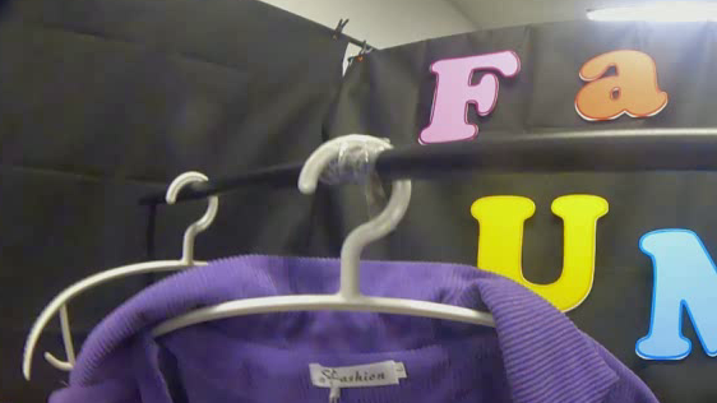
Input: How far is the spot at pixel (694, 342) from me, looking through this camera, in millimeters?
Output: 585 mm
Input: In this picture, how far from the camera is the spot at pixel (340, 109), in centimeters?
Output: 151.3 cm
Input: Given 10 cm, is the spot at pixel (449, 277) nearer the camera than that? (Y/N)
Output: N
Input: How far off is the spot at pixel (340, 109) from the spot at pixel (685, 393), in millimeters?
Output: 1474 mm
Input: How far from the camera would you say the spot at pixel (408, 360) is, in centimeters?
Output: 22.4 cm
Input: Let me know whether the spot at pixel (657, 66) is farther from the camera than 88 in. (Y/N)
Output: N
